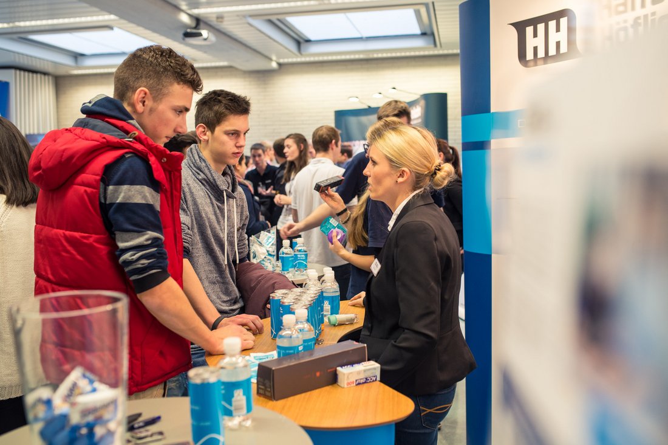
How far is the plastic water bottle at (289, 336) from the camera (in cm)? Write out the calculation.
Edges: (286, 314), (290, 355)
Actual size ≈ 13.1 cm
Size in the image = √((290 - 286)² + (355 - 314)²) = 41 px
Focal length ≈ 570 px
Distance = focal length × actual size / size in the image = 570 × 13.1 / 41 = 182.1 cm
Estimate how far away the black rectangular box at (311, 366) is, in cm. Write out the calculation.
Edges: (256, 385), (367, 355)
Actual size ≈ 33.6 cm
Size in the image = √((367 - 256)² + (385 - 355)²) = 115 px
Distance = focal length × actual size / size in the image = 570 × 33.6 / 115 = 166.5 cm
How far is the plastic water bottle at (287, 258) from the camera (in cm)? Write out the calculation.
Edges: (287, 239), (288, 277)
Actual size ≈ 24.0 cm
Size in the image = √((288 - 287)² + (277 - 239)²) = 38 px
Distance = focal length × actual size / size in the image = 570 × 24.0 / 38 = 360.0 cm
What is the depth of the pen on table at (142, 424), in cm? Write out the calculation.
Edges: (127, 427), (161, 418)
Actual size ≈ 7.3 cm
Size in the image = √((161 - 127)² + (427 - 418)²) = 35 px
Distance = focal length × actual size / size in the image = 570 × 7.3 / 35 = 118.9 cm
